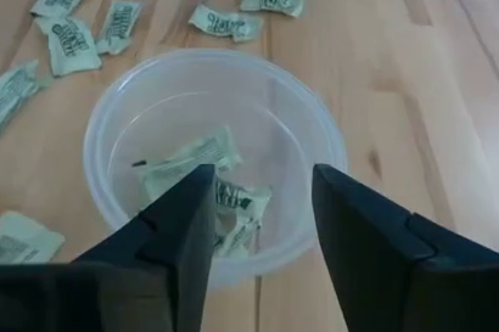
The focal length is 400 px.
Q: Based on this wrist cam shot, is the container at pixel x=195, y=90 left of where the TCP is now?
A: yes
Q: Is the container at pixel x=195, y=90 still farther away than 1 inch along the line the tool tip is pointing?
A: yes
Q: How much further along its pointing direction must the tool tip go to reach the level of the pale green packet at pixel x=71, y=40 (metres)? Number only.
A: 0.19
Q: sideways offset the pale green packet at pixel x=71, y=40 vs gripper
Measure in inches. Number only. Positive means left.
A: +5
